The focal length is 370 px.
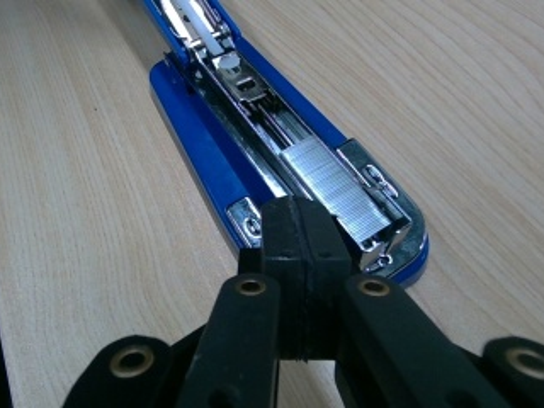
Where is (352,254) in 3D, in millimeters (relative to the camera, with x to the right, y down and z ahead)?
(19, 12, 88)

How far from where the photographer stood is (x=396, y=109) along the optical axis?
0.16 metres

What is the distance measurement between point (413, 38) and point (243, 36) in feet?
0.27

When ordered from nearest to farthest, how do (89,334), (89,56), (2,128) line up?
(89,334) → (2,128) → (89,56)

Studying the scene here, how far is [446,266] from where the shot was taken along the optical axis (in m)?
0.13

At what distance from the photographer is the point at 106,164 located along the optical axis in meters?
0.15

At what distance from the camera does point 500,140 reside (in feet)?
0.49

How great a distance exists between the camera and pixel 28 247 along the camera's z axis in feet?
0.44

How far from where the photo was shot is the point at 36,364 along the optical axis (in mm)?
113

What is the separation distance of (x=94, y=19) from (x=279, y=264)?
0.19 m

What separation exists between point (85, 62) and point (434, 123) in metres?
0.17

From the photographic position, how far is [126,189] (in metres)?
0.14

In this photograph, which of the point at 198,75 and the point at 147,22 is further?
the point at 147,22

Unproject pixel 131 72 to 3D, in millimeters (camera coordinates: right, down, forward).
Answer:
(-68, -64, 175)

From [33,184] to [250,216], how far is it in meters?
0.10

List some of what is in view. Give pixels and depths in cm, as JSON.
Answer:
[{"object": "staple strip", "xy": [334, 182], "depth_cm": 10.5}]

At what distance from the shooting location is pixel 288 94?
0.491 feet

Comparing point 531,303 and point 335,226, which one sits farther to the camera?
point 531,303
